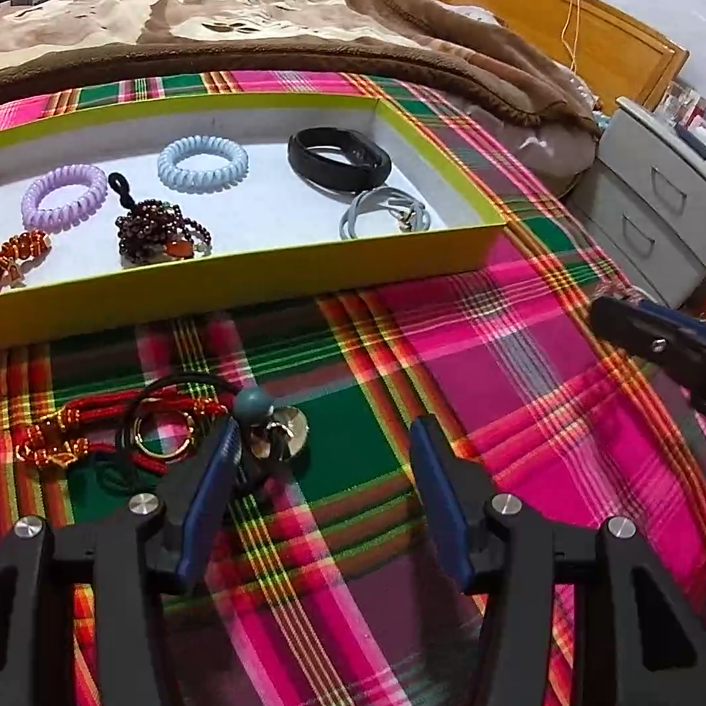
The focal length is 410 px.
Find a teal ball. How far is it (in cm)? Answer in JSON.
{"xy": [253, 406], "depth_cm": 12.9}
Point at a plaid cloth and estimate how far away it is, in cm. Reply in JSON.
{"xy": [327, 613], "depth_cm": 10.0}
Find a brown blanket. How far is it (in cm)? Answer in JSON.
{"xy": [356, 18], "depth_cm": 101.0}
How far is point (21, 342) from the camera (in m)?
0.128
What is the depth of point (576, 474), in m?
0.143
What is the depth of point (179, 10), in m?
0.782
